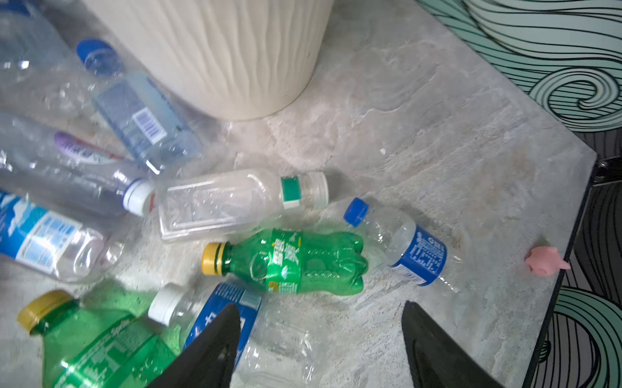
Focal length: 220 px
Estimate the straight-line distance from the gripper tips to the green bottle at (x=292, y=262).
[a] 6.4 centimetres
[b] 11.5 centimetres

b

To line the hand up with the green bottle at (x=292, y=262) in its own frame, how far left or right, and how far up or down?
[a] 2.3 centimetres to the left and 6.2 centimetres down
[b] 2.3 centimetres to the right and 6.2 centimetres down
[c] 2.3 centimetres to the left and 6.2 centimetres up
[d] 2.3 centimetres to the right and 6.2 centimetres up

a

